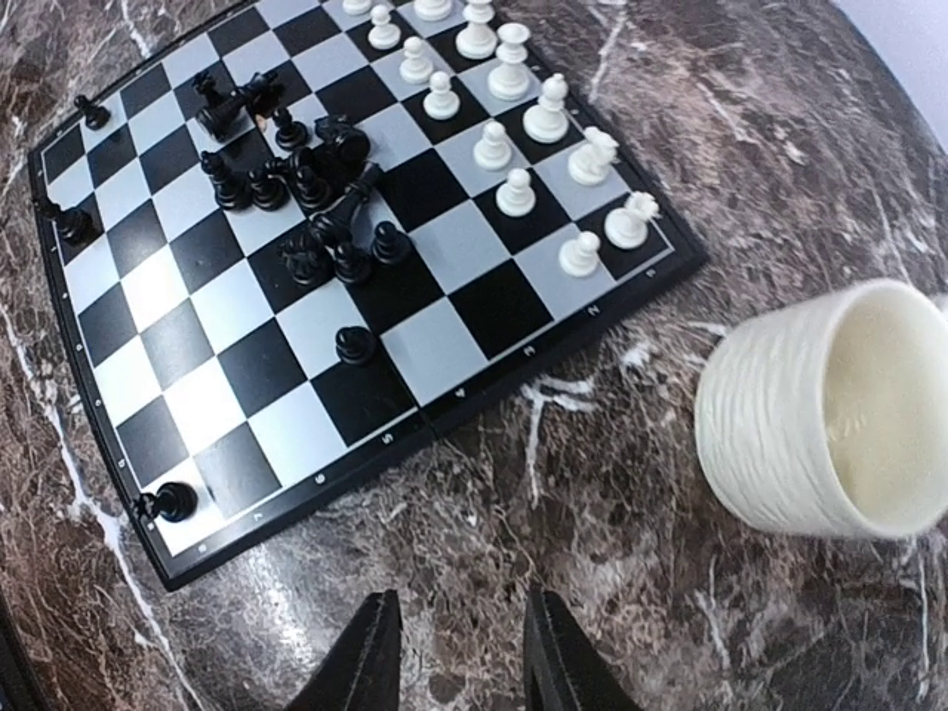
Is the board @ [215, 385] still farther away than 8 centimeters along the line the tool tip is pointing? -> yes
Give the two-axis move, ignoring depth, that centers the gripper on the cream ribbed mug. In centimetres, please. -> right: 10.8 centimeters, then up: 2.0 centimeters
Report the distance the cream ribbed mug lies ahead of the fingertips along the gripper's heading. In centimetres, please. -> 4.5 centimeters
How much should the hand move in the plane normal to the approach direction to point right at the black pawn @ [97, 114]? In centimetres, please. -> left: 21.0 centimeters, then up: 11.9 centimeters
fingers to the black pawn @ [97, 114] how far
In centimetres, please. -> 30.8 centimeters
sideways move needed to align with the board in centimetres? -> left: 10.4 centimeters
